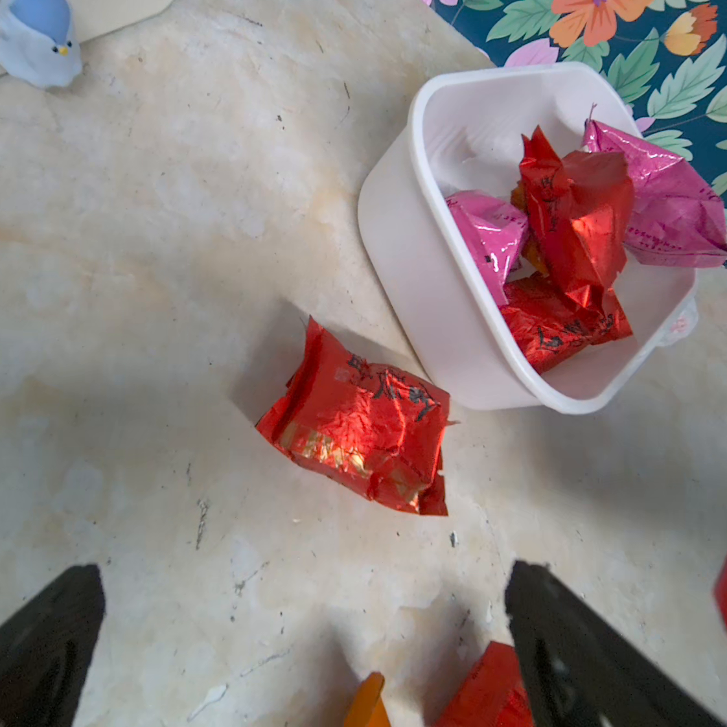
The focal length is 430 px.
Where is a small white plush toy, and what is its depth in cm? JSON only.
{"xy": [33, 26], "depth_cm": 14.8}
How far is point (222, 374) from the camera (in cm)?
18.7
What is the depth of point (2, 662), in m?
0.067
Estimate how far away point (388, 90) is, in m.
0.296
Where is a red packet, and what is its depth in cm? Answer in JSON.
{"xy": [357, 420], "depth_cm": 17.4}
